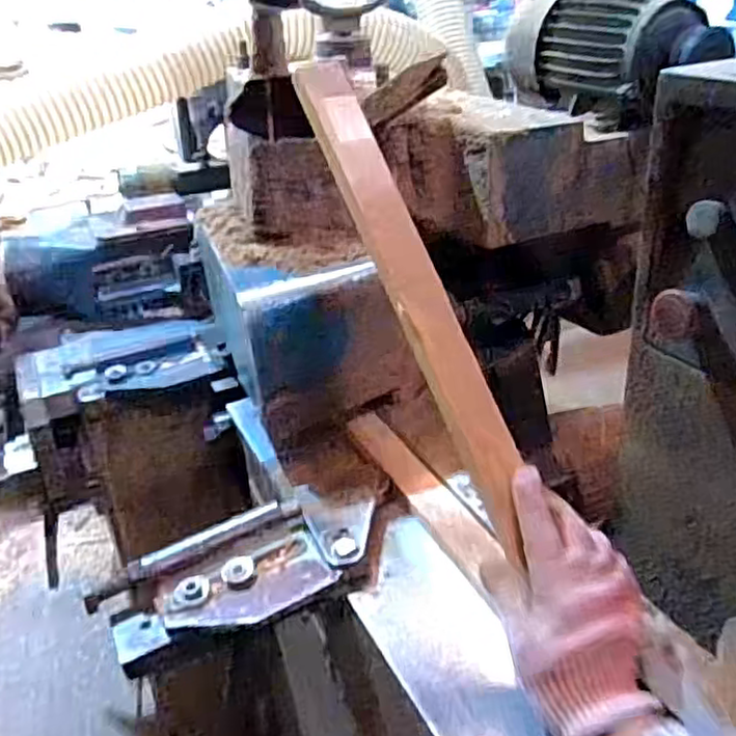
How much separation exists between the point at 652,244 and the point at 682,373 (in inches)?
4.32

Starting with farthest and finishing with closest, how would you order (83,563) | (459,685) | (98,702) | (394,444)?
(83,563) → (98,702) → (394,444) → (459,685)

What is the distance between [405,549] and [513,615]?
180mm

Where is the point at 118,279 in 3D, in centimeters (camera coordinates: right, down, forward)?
(-37.8, -14.0, 109.6)

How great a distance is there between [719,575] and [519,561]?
0.200 metres

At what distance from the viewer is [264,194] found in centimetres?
76.0

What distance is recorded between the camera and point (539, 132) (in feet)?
2.510

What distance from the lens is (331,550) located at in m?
0.655

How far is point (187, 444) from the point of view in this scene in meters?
1.019

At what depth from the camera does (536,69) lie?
92.5 cm

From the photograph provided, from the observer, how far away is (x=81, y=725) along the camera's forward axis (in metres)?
1.477

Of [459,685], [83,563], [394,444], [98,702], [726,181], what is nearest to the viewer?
[726,181]

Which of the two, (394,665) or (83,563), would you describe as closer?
(394,665)

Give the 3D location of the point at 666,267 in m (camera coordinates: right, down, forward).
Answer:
(0.242, -0.082, 0.541)

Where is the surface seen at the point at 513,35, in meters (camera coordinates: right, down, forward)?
(0.207, -0.474, 0.942)

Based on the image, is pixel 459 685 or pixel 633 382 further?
pixel 633 382

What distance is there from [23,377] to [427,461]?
1.919 feet

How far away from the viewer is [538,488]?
525mm

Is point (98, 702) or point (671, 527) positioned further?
point (98, 702)

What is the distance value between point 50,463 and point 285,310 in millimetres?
482

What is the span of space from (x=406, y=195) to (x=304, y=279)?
0.192m

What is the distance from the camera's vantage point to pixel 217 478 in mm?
1046

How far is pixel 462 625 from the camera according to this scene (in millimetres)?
603
